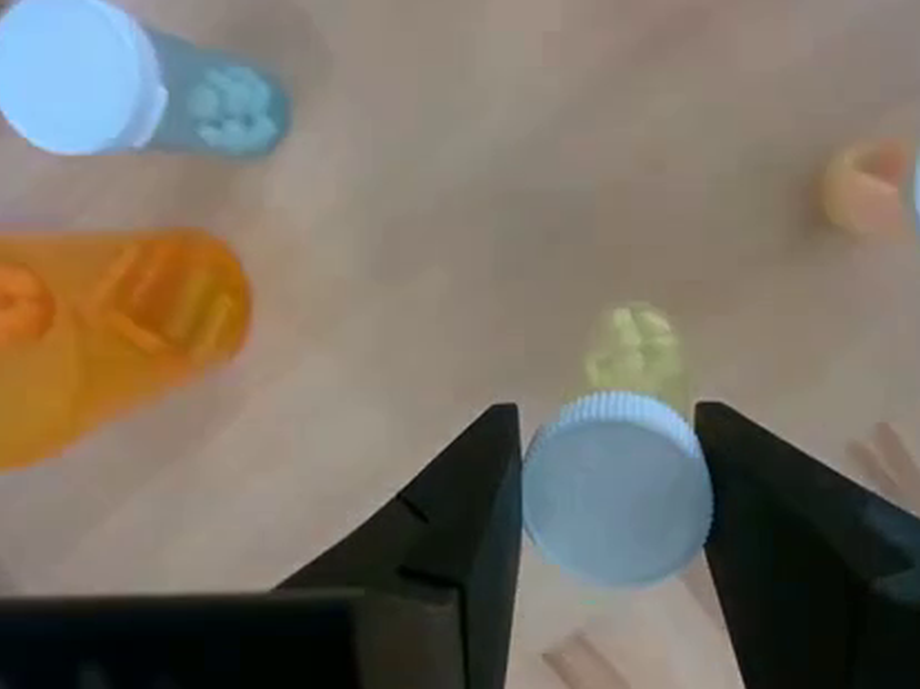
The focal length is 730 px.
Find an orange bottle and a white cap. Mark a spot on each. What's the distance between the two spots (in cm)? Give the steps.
Orange bottle: pixel (30, 332), depth ≈ 12.7 cm
White cap: pixel (616, 487), depth ≈ 9.3 cm
Difference in the image plane ≈ 10.3 cm
Depth difference = 12.7 - 9.3 = 3.4 cm
Straight-line distance = √(difference in the image plane² + depth difference²) = √(10.3² + 3.4²) = 10.8 cm
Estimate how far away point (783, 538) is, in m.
0.08
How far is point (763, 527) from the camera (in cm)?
8.0
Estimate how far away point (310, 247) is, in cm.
18.6
